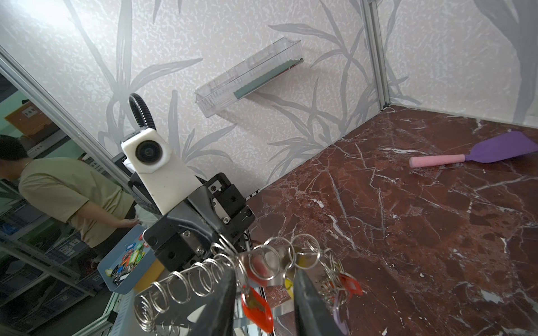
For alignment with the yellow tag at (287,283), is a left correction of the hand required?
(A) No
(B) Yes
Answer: A
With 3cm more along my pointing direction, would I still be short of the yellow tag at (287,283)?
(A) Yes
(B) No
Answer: B
